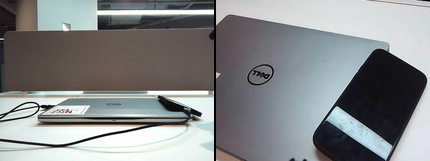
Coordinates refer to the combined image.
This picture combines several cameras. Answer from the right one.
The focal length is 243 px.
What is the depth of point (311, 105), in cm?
31.0
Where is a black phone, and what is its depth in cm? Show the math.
Location: (373, 108)
Edges: (340, 95), (402, 133)
Span in the image = √((402 − 340)² + (133 − 95)²) = 73 px
True span ≈ 8.0 cm
Distance = focal length × true span ÷ span in the image = 243 × 8.0 ÷ 73 = 26.6 cm
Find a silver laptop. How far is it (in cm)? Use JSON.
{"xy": [282, 86], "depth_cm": 33.7}
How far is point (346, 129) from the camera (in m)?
0.268
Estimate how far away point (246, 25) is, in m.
0.446
